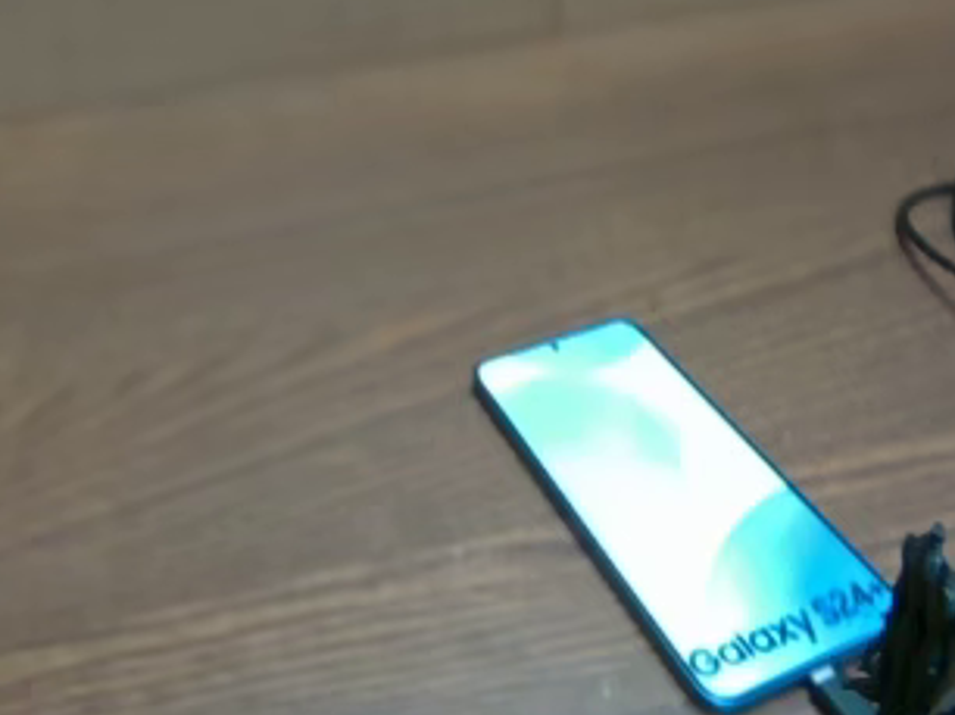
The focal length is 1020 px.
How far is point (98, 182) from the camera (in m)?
0.55
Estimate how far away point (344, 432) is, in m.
0.39
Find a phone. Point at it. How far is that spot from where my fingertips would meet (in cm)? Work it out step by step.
Where the fingertips would meet: pixel (323, 630), depth ~ 9.5 cm
Phone: pixel (756, 597), depth ~ 31.5 cm
Ahead = object depth - fingertip depth = 31.5 - 9.5 = 22.0 cm
Right of the fingertips ~ 13.3 cm
Down from the fingertips ~ 6.8 cm
Total distance = sqrt(ahead**2 + right**2 + down**2) = sqrt(22.0**2 + 13.3**2 + 6.8**2) = 26.6 cm
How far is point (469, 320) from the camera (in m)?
0.44
